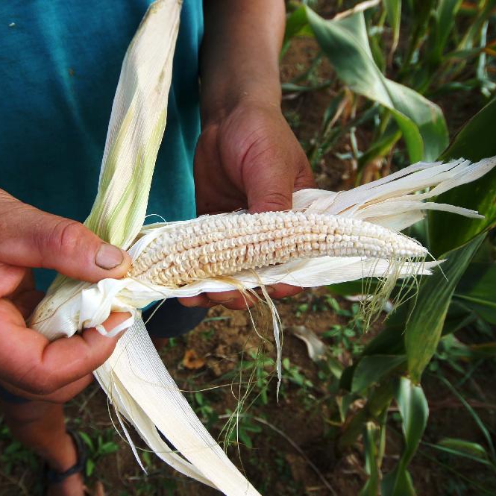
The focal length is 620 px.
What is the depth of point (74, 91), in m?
0.393
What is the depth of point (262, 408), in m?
0.606
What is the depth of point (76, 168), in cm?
42.2
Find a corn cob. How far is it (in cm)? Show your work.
Position in the image: (262, 245)
Endpoints: (136, 259), (418, 243)
Size in the image = √((418 − 136)² + (259 − 243)²) = 282 px
Physical size ≈ 15.1 cm
Depth = focal length × physical size ÷ size in the image = 620 × 15.1 ÷ 282 = 33.2 cm
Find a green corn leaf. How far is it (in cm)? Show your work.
Position in the image: (380, 87)
Endpoints: (308, 8), (441, 150)
Size in the image = √((441 − 308)² + (150 − 8)²) = 195 px
Physical size ≈ 15.4 cm
Depth = focal length × physical size ÷ size in the image = 620 × 15.4 ÷ 195 = 49.0 cm
